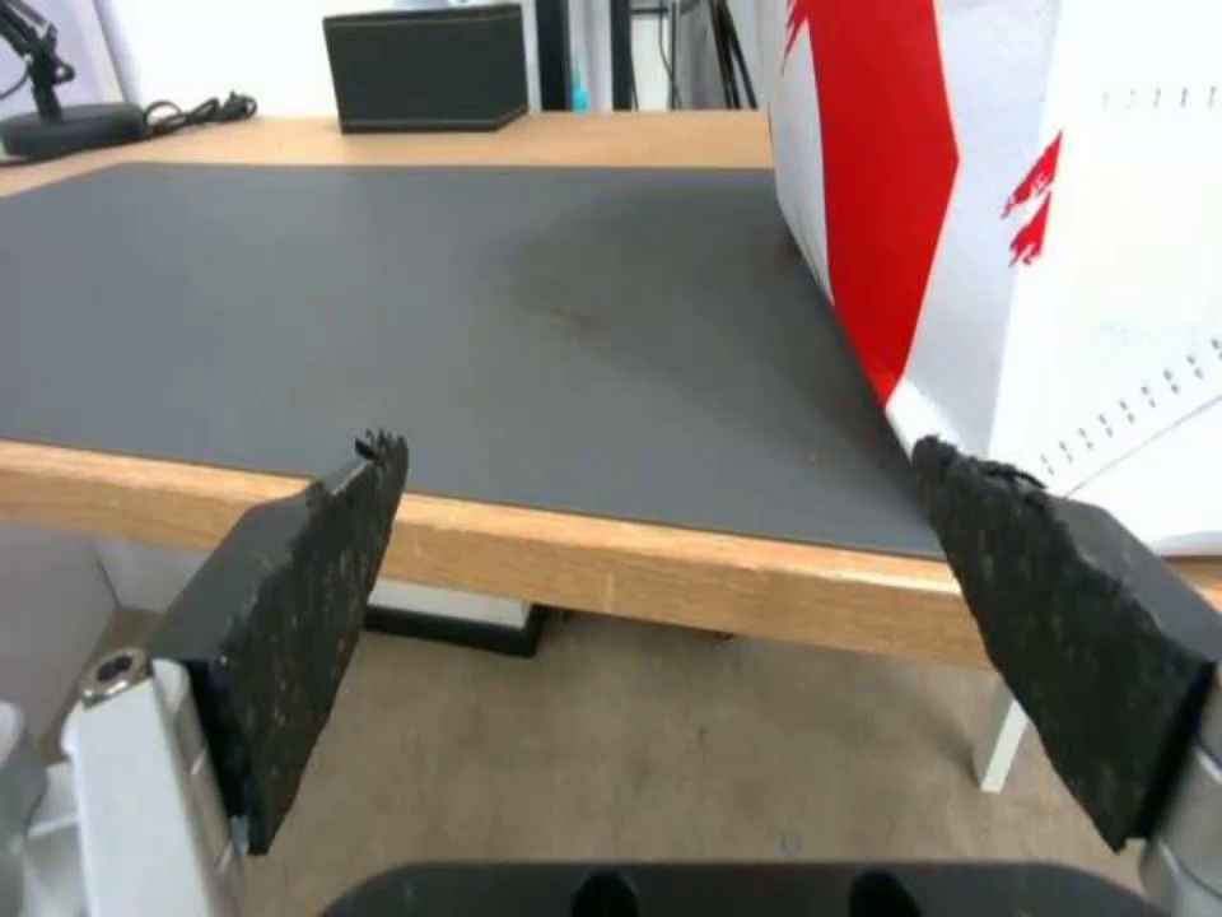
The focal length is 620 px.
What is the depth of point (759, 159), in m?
0.597
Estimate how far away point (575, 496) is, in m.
0.234
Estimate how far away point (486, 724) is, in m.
1.141
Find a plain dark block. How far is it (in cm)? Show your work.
Pixel: (421, 68)
Edge pixels: (332, 77), (525, 65)
Size in pixels = sqrt((525 - 332)^2 + (77 - 65)^2) = 193 px
Physical size ≈ 22.5 cm
Depth = focal length * physical size / size in pixels = 620 * 22.5 / 193 = 72.3 cm
